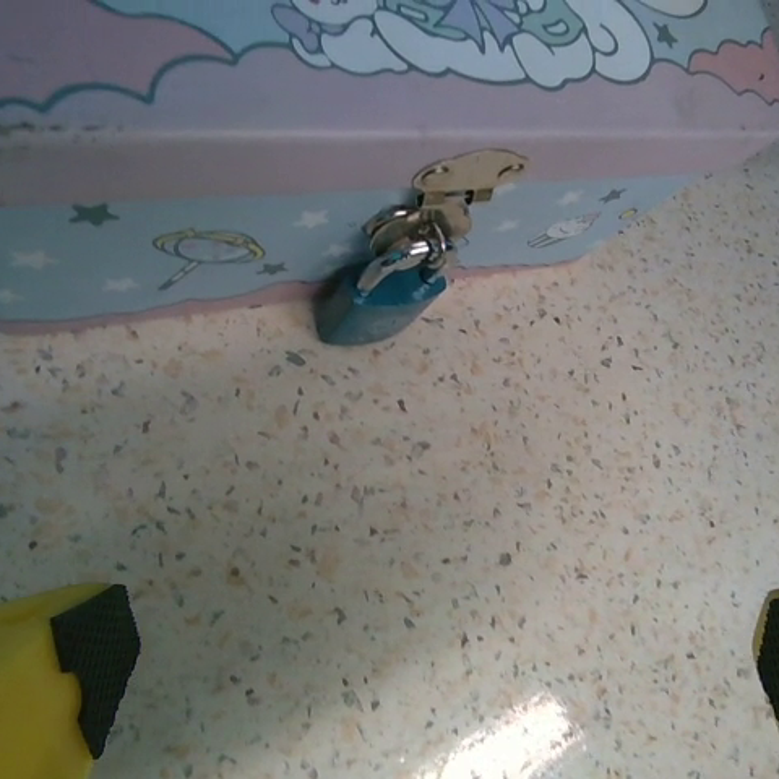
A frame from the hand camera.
the depth move for the pastel tin box at (x=158, y=146) to reach the padlock at (x=385, y=302), relative to the camera, is farther
The photo shows the pastel tin box at (x=158, y=146), relative to the hasp at (x=464, y=171), on the left.
The pastel tin box at (x=158, y=146) is placed, relative to the padlock at (x=385, y=302), to the left in this shot.
The padlock at (x=385, y=302) is the target; the vertical direction the hasp at (x=464, y=171) needs to travel in the image is down.
Gripper direction (vertical, image) to get away from the pastel tin box at (x=158, y=146): down.
